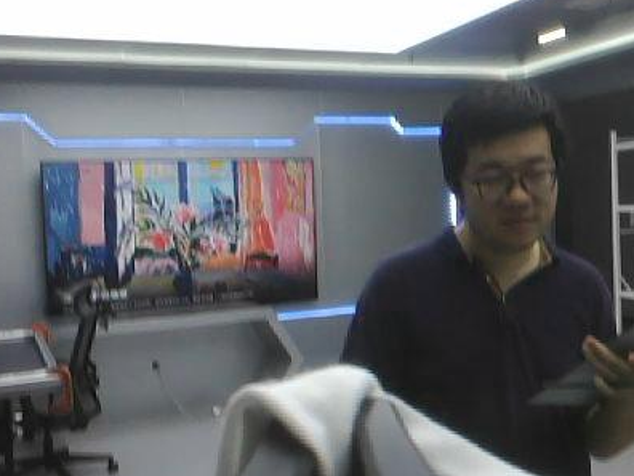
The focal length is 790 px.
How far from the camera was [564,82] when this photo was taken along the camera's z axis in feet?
19.095

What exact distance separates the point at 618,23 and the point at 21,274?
370.7 cm

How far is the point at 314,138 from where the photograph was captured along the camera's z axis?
5277mm

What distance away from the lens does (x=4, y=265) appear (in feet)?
14.435

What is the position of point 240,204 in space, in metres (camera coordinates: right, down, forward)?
(-0.475, -0.211, 4.959)

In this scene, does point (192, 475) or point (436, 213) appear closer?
point (192, 475)

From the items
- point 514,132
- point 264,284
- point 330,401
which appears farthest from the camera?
point 264,284

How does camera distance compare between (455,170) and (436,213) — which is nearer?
(455,170)

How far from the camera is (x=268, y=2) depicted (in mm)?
3731

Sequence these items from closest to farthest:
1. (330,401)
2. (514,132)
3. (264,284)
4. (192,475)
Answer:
(330,401), (514,132), (192,475), (264,284)

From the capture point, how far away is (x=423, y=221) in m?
5.459

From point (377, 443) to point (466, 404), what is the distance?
3.477 feet

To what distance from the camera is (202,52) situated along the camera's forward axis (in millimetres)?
4882

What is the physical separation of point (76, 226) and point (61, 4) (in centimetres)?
133.9

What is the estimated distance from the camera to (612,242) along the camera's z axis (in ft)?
17.594

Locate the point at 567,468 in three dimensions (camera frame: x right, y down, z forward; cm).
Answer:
(36.4, 33.6, 114.6)

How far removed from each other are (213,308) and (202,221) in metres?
0.535

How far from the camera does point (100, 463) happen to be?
12.682ft

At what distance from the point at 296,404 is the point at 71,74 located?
16.612 ft

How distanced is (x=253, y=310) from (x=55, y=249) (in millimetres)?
1181

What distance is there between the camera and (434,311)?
1140 mm

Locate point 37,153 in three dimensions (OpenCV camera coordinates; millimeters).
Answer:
(-1599, -487, 4600)

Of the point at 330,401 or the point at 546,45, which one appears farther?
the point at 546,45
